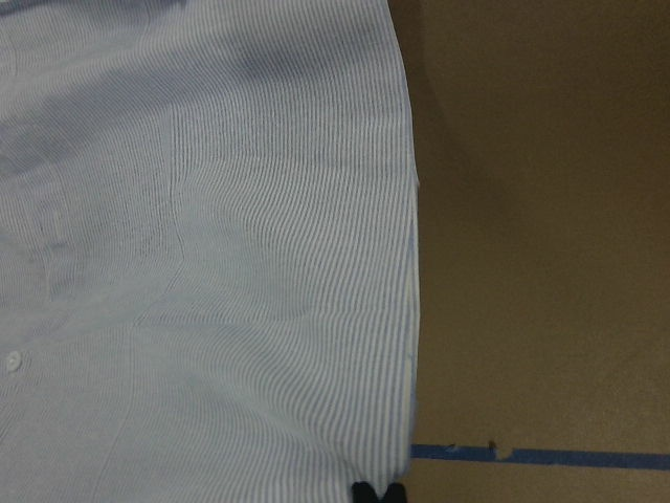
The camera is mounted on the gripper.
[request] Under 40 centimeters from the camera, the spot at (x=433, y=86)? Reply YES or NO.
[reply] YES
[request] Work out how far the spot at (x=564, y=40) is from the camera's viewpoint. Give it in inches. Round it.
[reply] Seen from the camera, the spot at (x=564, y=40) lies at a depth of 10 inches.
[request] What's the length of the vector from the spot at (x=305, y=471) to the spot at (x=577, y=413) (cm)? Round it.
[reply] A straight line from the spot at (x=305, y=471) to the spot at (x=577, y=413) would be 17 centimeters long.
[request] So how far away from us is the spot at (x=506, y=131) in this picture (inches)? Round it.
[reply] Along the camera's viewing axis, the spot at (x=506, y=131) is 10 inches out.
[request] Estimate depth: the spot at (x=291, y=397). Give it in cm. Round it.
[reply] The camera is separated from the spot at (x=291, y=397) by 24 centimeters.
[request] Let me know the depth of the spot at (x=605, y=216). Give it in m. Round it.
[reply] The spot at (x=605, y=216) has a depth from the camera of 0.25 meters.
